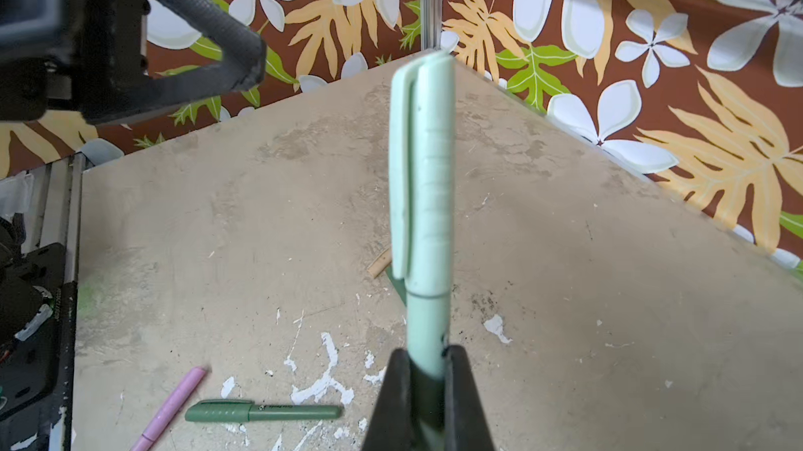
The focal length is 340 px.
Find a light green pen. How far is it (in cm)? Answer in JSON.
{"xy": [422, 89], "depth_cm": 7.9}
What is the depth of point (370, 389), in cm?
32.3
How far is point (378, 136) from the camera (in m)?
0.588
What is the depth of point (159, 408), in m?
0.317
